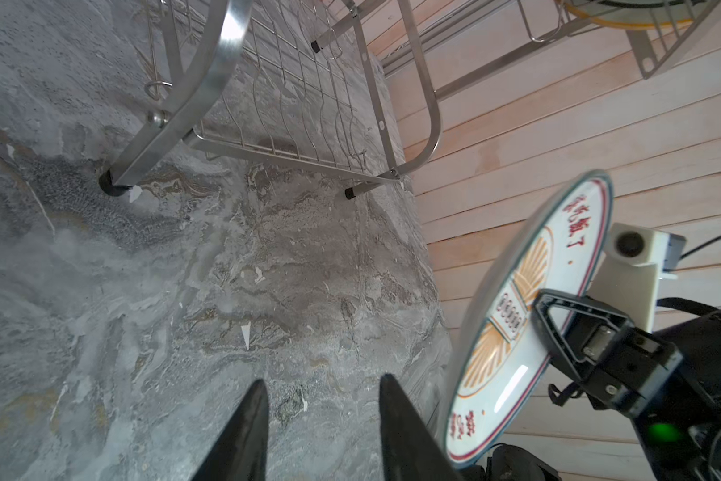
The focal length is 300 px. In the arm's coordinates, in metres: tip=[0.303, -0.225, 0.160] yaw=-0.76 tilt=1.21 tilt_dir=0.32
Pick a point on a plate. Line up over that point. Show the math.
Plate: pixel (551, 254)
Spot straight below the gripper: (130, 391)
Gap right in the picture ≈ 0.156 m
Gap up in the picture ≈ 0.075 m
Picture right, in the arm's axes = (cos(yaw), sin(yaw)) = (cos(-0.76), sin(-0.76)) = (0.725, -0.689)
Picture up, in the arm's axes = (-sin(yaw), cos(yaw)) = (0.689, 0.725)
Move = gap right × picture right + gap up × picture up = 0.156 × (0.725, -0.689) + 0.075 × (0.689, 0.725) = (0.165, -0.053) m
New position = tip + move = (0.303, -0.225) + (0.165, -0.053) = (0.468, -0.278) m
Length of the move = √(0.165² + (-0.053)²) = 0.173 m
Already lined up (within 0.02 m)? 0.173 ≥ 0.02, so no
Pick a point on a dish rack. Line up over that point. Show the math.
Dish rack: pixel (236, 18)
Spot straight below the gripper: (130, 391)
Gap right in the picture ≈ -0.054 m, ignoring height (the point only appears right of the landing spot because of the viewpoint)
Gap up in the picture ≈ 0.119 m
Picture right, in the arm's axes = (cos(yaw), sin(yaw)) = (cos(-0.76), sin(-0.76)) = (0.725, -0.689)
Picture up, in the arm's axes = (-sin(yaw), cos(yaw)) = (0.689, 0.725)
Move = gap right × picture right + gap up × picture up = -0.054 × (0.725, -0.689) + 0.119 × (0.689, 0.725) = (0.043, 0.123) m
New position = tip + move = (0.303, -0.225) + (0.043, 0.123) = (0.346, -0.102) m
Length of the move = √(0.043² + 0.123²) = 0.130 m
Already lined up (within 0.02 m)? 0.130 ≥ 0.02, so no
